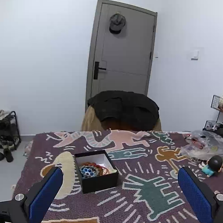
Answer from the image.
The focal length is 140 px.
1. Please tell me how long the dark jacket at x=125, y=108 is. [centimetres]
About 48.7 centimetres, I think.
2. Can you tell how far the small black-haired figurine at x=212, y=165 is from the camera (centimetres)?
41.9 centimetres.
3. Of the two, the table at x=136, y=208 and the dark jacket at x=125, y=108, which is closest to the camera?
Should be the table.
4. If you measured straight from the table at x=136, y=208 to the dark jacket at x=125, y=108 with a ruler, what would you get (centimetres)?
I'd say 67.4 centimetres.
